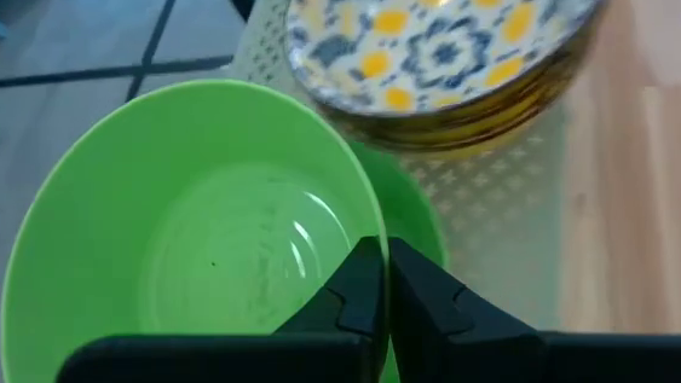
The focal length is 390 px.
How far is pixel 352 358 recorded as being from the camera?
0.035 m

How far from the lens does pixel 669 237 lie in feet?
0.883

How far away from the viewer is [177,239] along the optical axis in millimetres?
154

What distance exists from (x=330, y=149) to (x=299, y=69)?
0.167 ft

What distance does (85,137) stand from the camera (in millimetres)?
131

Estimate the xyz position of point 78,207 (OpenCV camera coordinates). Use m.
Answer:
(-0.091, 0.005, 0.136)

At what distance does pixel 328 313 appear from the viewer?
0.212 ft

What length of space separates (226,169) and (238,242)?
2.8 centimetres

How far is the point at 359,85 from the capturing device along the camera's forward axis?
18.0cm

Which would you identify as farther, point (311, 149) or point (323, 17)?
point (323, 17)

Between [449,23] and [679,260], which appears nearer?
[449,23]

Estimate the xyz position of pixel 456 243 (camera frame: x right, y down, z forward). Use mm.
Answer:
(94, 42, 317)

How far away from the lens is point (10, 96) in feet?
7.243

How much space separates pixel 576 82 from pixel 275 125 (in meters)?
0.313

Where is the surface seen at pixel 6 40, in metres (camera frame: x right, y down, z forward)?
(-2.102, -0.952, 2.473)

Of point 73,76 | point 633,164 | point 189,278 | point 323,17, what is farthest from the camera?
point 73,76

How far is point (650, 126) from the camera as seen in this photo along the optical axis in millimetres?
301

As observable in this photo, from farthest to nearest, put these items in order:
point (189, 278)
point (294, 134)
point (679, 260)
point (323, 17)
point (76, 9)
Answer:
point (76, 9), point (679, 260), point (323, 17), point (189, 278), point (294, 134)

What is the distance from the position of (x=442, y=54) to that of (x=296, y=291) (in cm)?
12.4

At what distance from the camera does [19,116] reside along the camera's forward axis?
2092 mm

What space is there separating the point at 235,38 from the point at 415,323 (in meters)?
1.891

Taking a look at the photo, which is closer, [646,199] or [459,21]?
[459,21]

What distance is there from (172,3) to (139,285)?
2.293 m
